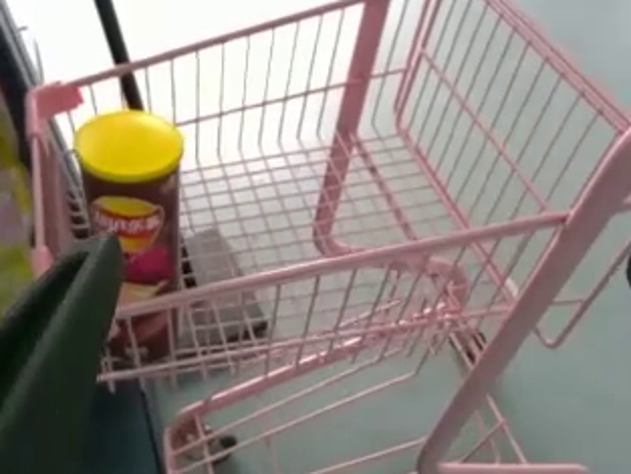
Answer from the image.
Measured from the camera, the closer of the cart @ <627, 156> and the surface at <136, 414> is the cart @ <627, 156>.
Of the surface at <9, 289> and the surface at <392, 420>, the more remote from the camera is the surface at <392, 420>.
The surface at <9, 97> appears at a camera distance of 753 mm.
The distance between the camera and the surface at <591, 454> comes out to 1174 mm.
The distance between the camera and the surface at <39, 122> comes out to 613 mm.
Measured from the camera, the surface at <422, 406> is 1194 mm away.
